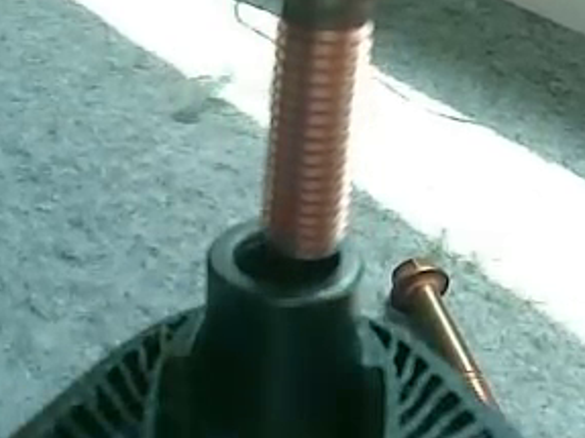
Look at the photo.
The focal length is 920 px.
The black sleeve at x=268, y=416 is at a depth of 11 centimetres.
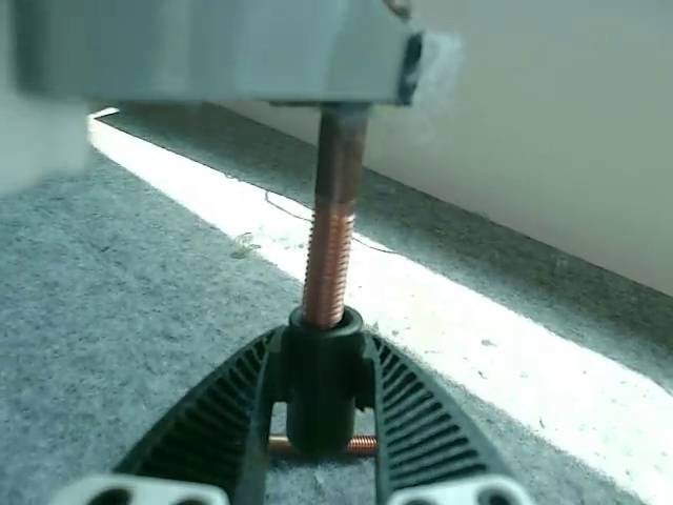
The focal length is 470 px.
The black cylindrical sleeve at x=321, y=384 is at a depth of 12 centimetres.
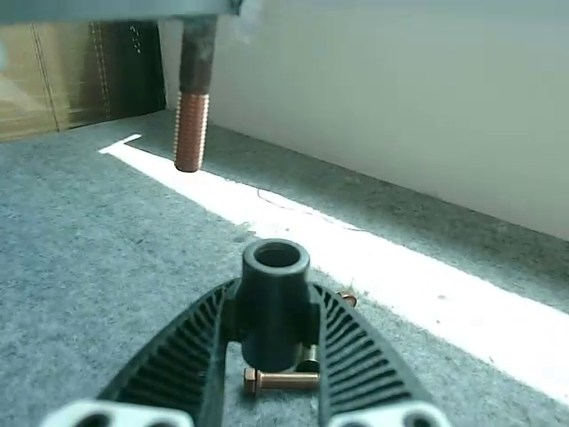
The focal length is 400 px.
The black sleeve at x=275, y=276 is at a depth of 11 centimetres.
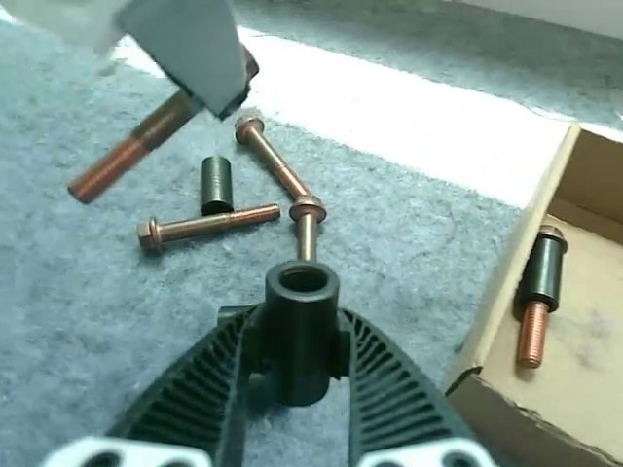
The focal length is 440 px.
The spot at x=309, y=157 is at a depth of 28 centimetres.
